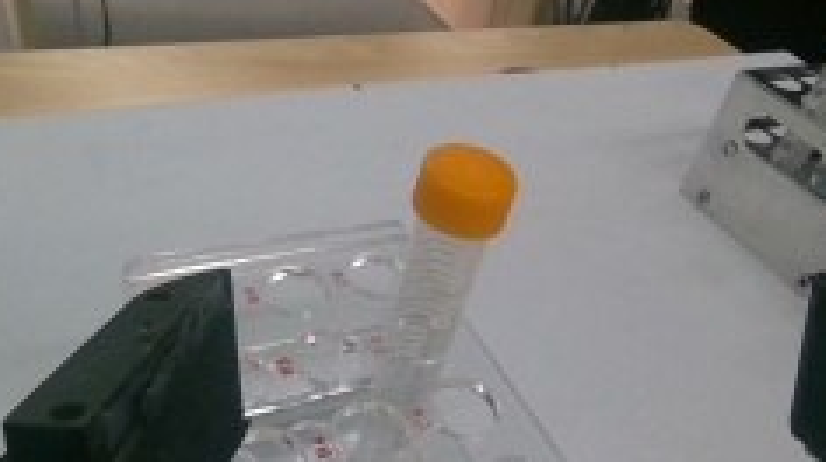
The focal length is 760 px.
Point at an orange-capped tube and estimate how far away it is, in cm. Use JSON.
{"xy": [463, 183], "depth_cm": 15.6}
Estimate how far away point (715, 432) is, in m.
0.29
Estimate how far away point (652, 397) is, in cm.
29.7
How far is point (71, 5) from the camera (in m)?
1.42
